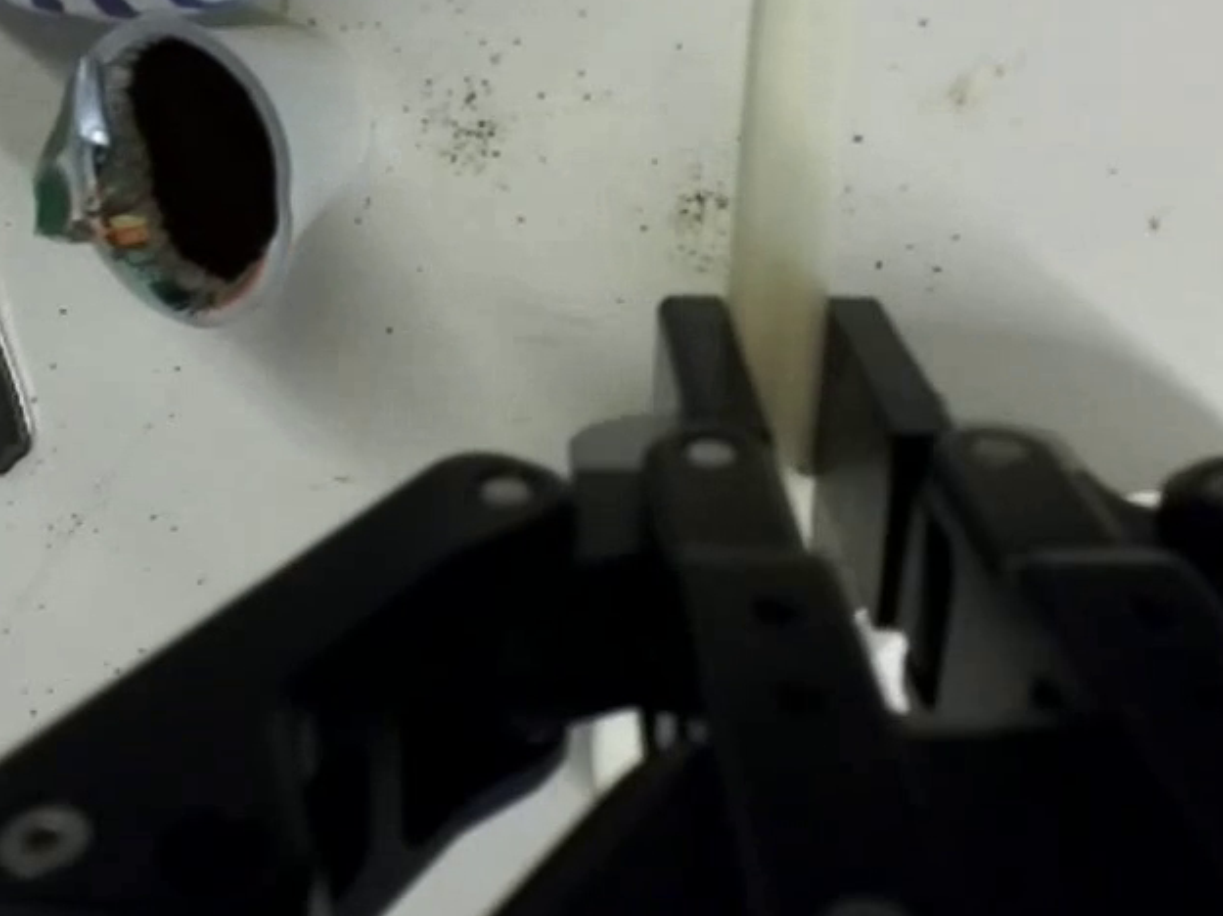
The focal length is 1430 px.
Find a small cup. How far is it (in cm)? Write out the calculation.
Position in the image: (204, 155)
Edges: (79, 68), (313, 220)
Size in the image = √((313 - 79)² + (220 - 68)²) = 279 px
Real size ≈ 4.7 cm
Distance from the camera = focal length × real size / size in the image = 1430 × 4.7 / 279 = 24.1 cm
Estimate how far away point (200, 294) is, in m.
0.26
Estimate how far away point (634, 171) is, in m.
0.27
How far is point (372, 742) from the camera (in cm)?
10.1
